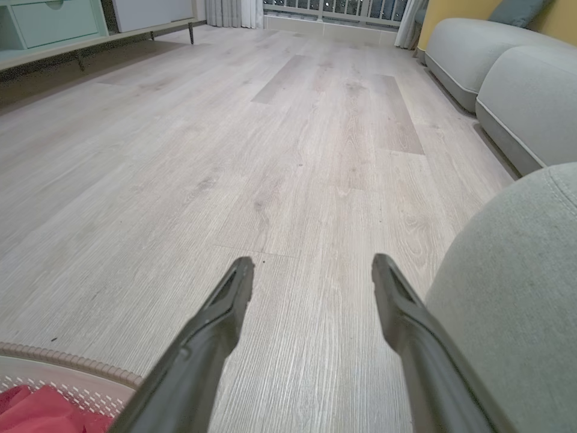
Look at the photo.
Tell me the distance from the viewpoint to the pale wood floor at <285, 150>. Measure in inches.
40.9 in.
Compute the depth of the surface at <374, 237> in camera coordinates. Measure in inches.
27.5 in.
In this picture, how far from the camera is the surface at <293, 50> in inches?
98.5 in.
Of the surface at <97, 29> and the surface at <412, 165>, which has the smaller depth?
The surface at <412, 165>.
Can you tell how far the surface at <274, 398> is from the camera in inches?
16.6 in.
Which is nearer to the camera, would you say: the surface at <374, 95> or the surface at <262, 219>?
The surface at <262, 219>.
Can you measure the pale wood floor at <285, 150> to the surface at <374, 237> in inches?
19.2 in.
